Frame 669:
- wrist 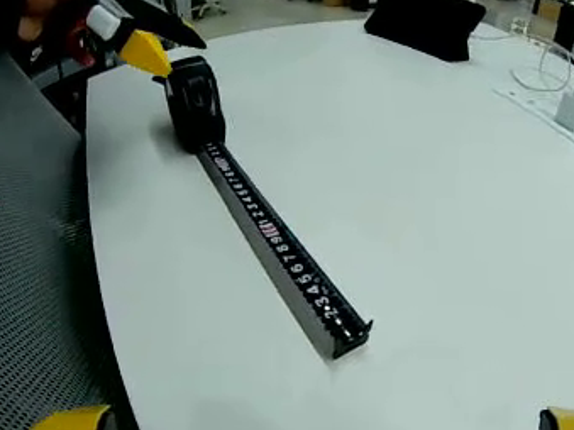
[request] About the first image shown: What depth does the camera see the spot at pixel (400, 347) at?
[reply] 7.6 inches
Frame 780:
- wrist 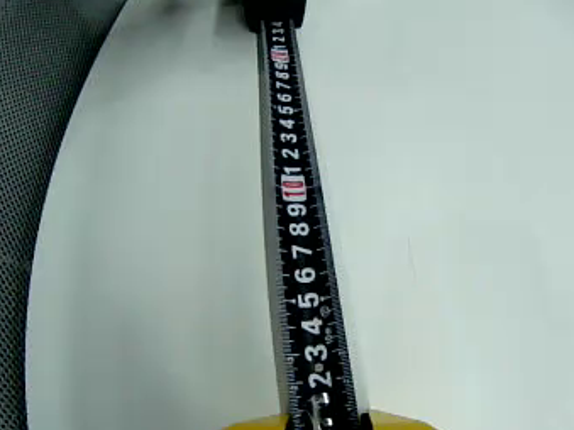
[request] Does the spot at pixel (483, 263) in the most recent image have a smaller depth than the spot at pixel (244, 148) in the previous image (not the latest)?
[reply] yes
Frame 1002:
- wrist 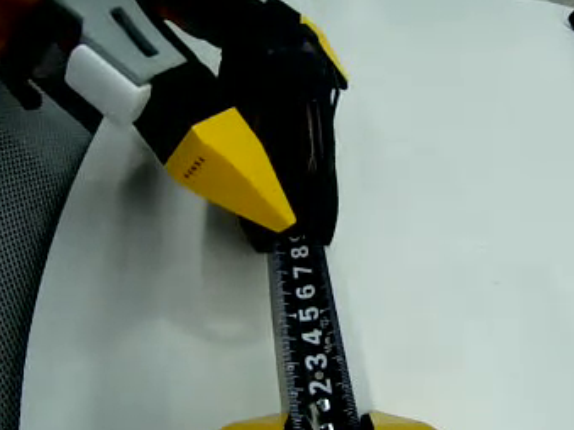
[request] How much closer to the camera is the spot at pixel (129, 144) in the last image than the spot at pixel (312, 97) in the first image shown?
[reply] 7.5 inches
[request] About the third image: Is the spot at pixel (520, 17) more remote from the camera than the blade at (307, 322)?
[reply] yes
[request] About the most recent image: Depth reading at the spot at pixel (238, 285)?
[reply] 6.3 inches
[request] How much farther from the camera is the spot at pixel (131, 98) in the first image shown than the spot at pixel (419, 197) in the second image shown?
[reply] 12.6 inches
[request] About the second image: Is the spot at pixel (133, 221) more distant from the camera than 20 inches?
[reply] no
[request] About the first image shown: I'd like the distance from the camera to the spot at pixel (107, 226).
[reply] 11.1 inches
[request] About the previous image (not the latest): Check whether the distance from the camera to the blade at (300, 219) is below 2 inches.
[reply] no
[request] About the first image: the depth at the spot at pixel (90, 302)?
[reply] 10.2 inches
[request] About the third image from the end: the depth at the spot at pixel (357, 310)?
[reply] 8.4 inches
